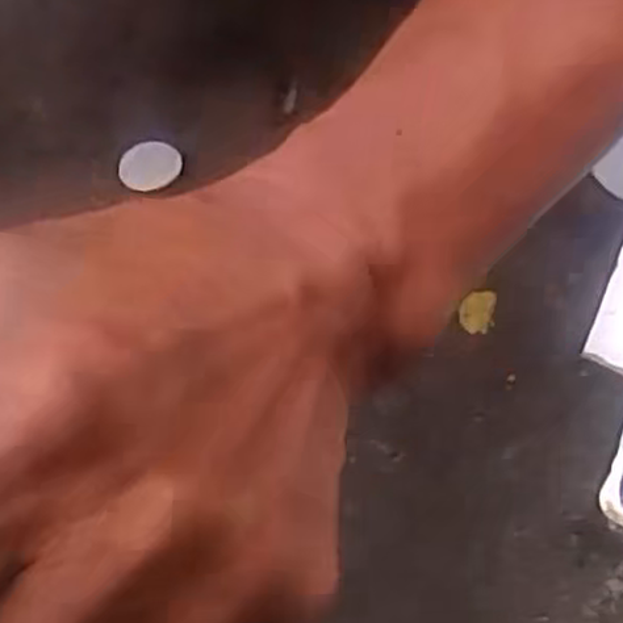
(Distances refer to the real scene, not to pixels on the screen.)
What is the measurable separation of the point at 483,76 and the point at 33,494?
0.443ft

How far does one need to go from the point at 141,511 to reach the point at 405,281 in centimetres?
8.4

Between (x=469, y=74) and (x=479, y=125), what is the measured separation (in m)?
0.01

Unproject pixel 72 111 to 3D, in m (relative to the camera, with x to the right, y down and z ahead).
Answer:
(-0.109, -0.092, 0.457)

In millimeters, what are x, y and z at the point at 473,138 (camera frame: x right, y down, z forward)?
(37, -38, 206)

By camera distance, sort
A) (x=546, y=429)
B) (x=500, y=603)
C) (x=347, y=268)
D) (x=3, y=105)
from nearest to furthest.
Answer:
(x=347, y=268)
(x=500, y=603)
(x=546, y=429)
(x=3, y=105)

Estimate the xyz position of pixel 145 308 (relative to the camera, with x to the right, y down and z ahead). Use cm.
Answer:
(-2.6, 0.0, 15.0)

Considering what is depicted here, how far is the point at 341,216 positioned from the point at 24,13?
35.7cm

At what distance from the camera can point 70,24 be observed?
486 mm

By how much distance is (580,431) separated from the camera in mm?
345

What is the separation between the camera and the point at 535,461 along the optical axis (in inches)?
13.40

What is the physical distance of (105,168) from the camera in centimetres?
44.2

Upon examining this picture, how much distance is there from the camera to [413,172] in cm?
19.9

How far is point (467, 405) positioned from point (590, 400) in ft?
0.16

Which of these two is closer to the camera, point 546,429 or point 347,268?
point 347,268

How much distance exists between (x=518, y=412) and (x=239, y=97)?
0.672ft

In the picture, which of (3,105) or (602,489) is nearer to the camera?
(602,489)

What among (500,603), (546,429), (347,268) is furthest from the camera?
(546,429)

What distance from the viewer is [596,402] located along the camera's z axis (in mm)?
350

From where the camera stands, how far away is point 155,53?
473 mm

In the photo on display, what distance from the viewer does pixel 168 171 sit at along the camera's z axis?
1.402ft

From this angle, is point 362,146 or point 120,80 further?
point 120,80

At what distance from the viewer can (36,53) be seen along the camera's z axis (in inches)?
18.73
